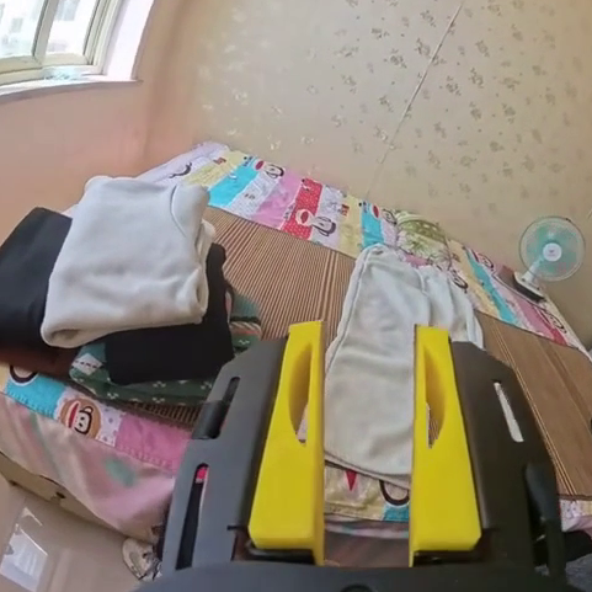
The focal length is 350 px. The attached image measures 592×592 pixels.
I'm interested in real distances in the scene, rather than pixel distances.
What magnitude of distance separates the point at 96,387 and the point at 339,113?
2.139m

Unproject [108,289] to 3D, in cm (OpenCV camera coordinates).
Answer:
(-33.1, -1.6, 57.9)

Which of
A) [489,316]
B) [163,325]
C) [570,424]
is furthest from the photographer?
[489,316]

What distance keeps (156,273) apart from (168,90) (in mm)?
2296

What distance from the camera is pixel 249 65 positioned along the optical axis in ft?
6.867

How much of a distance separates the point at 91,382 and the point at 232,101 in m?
2.167

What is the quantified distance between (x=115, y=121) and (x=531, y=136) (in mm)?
2798

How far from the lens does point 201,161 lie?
2.019m

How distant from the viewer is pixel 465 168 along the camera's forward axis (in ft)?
6.996

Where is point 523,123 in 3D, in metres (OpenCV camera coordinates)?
(1.484, -1.251, 1.881)

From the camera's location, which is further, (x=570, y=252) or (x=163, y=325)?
(x=570, y=252)

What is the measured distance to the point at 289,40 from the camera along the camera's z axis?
196.3 cm

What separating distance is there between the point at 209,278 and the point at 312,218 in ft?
3.750

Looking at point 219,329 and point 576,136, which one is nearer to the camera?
point 219,329

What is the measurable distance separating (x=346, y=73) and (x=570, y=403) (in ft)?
7.569

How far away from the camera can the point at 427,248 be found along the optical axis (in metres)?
2.003

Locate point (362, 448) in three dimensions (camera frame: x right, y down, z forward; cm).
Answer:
(14.3, 35.3, 73.9)

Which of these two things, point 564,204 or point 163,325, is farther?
point 564,204

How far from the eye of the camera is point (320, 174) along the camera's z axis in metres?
2.367

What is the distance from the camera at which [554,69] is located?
5.348 ft

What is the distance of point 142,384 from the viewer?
66.5cm

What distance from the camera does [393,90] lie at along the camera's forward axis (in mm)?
2002

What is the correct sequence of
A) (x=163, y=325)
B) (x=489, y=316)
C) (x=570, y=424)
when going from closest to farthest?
(x=163, y=325), (x=570, y=424), (x=489, y=316)
